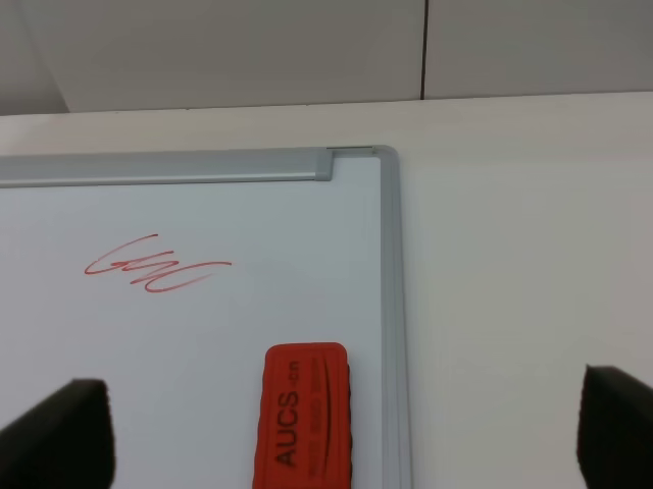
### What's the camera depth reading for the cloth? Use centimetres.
cloth not found

